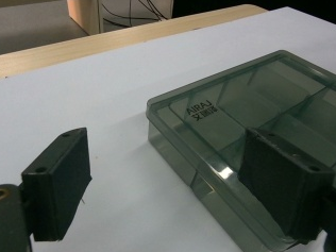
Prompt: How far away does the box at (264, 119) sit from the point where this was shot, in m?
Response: 0.205 meters, roughly.

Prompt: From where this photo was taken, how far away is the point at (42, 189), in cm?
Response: Its depth is about 6.3 centimeters.

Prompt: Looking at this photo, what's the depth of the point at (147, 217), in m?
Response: About 0.168 meters from the camera.

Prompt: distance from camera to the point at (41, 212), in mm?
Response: It's 64 millimeters away.

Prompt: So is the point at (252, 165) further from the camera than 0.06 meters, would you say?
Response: yes

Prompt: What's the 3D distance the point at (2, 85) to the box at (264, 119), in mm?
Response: My estimate is 276 millimeters.

